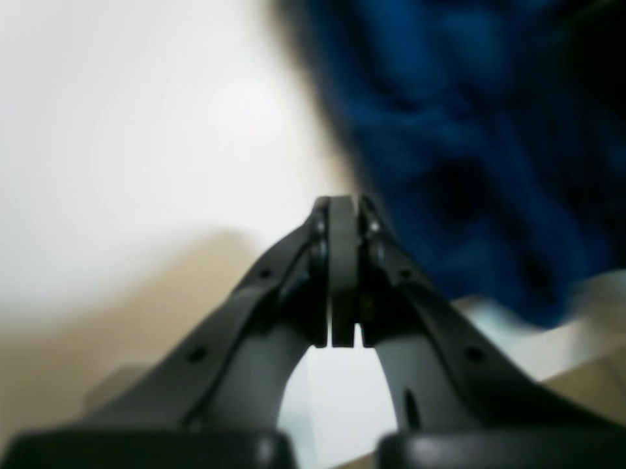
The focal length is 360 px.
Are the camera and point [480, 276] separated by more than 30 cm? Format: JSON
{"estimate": false}

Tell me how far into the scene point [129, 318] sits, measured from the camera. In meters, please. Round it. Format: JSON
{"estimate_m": 0.15}

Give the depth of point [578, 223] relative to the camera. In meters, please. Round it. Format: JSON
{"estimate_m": 0.19}

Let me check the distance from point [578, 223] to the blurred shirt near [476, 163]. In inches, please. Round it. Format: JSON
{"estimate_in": 3}

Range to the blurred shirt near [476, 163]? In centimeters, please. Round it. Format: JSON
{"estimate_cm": 18}

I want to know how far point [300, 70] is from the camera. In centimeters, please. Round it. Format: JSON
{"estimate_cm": 16}

